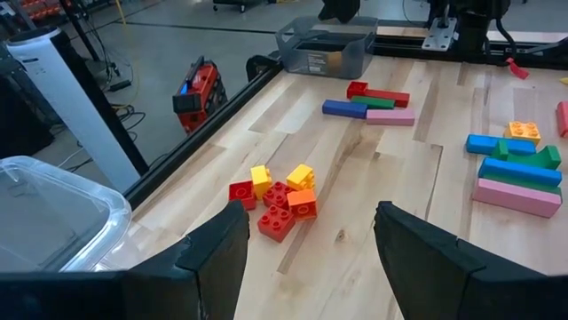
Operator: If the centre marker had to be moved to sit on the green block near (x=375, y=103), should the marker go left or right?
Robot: Right.
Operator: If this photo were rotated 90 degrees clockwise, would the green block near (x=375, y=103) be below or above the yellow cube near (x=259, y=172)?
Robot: Below.
